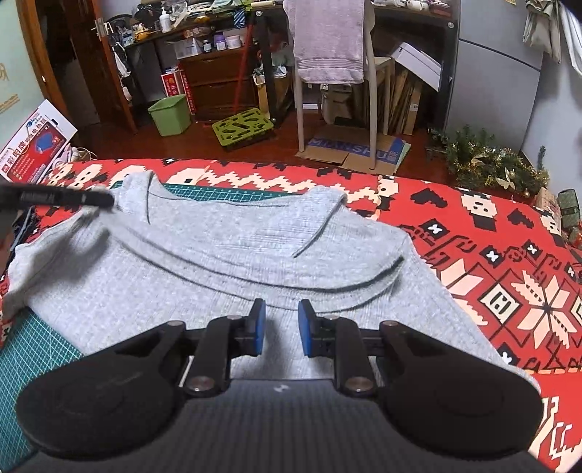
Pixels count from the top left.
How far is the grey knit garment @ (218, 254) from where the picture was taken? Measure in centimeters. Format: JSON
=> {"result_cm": 21.3}
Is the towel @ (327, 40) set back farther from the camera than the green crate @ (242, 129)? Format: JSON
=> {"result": false}
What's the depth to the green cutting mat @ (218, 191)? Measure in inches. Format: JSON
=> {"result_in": 11.7}
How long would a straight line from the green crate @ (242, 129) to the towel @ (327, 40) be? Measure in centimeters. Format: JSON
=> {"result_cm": 71.9}
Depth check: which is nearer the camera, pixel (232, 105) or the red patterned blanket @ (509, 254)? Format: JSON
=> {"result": "red patterned blanket @ (509, 254)"}
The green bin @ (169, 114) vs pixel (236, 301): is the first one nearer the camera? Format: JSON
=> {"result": false}
